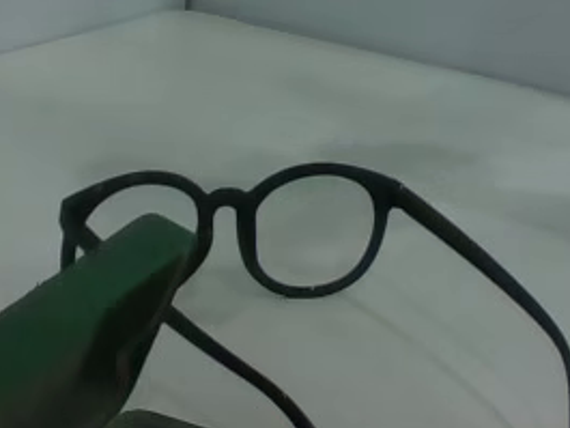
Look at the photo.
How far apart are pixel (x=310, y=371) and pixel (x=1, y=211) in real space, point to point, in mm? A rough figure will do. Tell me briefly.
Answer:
Straight line: 174 millimetres.
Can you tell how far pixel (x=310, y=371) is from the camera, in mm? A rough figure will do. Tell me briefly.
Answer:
The camera is 468 millimetres from pixel (x=310, y=371).
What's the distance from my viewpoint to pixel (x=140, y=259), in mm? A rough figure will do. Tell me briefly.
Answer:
It's roughly 341 millimetres from the lens.
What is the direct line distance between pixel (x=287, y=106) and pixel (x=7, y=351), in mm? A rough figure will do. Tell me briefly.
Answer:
They're about 525 millimetres apart.
